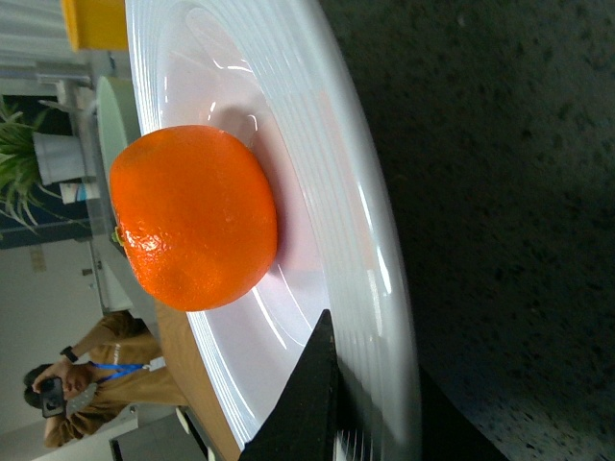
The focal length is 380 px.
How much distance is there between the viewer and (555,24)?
81 mm

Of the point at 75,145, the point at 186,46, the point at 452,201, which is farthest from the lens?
the point at 75,145

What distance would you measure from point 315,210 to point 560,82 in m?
0.063

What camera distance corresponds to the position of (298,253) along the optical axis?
0.150 m

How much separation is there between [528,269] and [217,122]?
135 millimetres

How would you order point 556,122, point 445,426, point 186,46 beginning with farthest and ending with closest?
point 186,46
point 556,122
point 445,426

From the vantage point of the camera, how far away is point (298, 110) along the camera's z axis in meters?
0.063

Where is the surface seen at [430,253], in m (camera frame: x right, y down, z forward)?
(0.039, 0.006, 0.123)

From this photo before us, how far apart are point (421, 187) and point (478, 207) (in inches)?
0.80

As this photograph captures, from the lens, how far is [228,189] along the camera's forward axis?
5.21 inches

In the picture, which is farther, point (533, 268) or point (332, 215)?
point (533, 268)

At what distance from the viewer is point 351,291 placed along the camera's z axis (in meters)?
0.066

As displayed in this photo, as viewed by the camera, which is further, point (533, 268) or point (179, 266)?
point (179, 266)

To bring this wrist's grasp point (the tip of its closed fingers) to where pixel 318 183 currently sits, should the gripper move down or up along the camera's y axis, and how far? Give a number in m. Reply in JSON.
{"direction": "up", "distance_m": 0.031}

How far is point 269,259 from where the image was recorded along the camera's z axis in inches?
5.90

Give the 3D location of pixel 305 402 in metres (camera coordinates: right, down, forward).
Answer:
(0.000, 0.030, 0.068)

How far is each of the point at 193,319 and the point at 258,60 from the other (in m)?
0.188

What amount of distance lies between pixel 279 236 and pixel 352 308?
0.301ft

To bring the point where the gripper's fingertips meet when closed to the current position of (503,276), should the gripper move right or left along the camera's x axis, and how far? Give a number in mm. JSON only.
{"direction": "right", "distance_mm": 45}

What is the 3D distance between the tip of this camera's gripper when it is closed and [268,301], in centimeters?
9.1

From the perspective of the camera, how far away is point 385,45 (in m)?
0.122

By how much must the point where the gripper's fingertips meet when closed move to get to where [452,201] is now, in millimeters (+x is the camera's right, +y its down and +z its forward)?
(34, -32, 12)

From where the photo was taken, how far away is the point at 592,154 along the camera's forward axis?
0.081 meters

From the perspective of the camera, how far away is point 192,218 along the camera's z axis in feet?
0.414

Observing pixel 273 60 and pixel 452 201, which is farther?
pixel 452 201

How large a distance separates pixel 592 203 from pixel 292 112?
0.223ft

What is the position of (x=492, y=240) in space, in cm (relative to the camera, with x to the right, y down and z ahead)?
(5.0, 0.1, 10.4)
